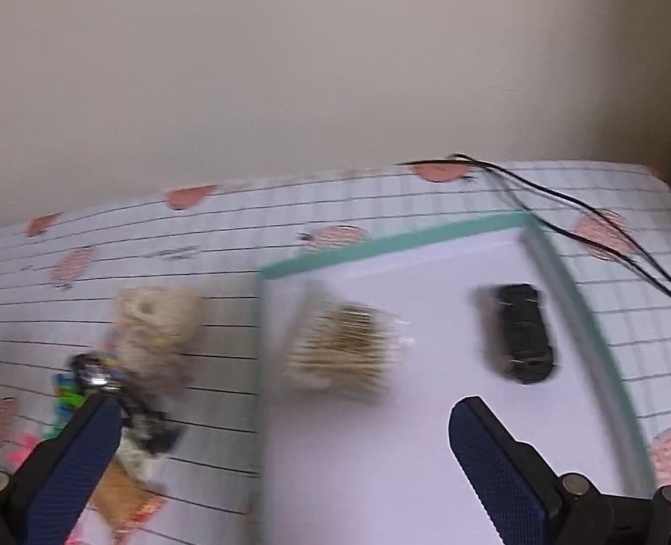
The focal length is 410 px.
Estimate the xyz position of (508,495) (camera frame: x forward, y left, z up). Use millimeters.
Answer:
(75, -40, -49)

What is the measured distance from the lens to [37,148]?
48.1 centimetres

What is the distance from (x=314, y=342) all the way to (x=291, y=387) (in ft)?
0.132

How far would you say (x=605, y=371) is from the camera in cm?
21.7

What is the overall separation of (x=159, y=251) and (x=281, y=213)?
13.7 centimetres

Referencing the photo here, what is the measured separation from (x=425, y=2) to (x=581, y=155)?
10.46 inches

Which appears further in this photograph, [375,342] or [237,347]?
[237,347]

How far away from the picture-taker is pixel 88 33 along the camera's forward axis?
356 millimetres

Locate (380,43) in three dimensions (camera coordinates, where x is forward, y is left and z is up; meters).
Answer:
(0.367, -0.053, 0.235)

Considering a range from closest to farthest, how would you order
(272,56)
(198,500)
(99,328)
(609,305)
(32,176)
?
1. (198,500)
2. (609,305)
3. (99,328)
4. (272,56)
5. (32,176)

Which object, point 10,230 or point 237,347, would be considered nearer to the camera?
point 237,347

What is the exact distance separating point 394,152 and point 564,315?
0.282m

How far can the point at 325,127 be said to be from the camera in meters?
0.449

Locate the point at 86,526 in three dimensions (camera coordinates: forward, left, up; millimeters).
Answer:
(214, 178, -191)

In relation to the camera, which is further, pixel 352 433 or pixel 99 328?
pixel 99 328

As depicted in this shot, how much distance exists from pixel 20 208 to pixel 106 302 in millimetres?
440

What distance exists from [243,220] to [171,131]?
0.180 meters

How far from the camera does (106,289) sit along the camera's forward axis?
0.378 m

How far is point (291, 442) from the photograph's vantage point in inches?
9.65

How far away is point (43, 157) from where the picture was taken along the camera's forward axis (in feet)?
1.622

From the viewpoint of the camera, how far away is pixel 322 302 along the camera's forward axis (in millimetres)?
280

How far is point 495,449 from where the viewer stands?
0.271 ft

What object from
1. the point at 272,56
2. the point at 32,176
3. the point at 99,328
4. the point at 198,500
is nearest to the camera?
the point at 198,500
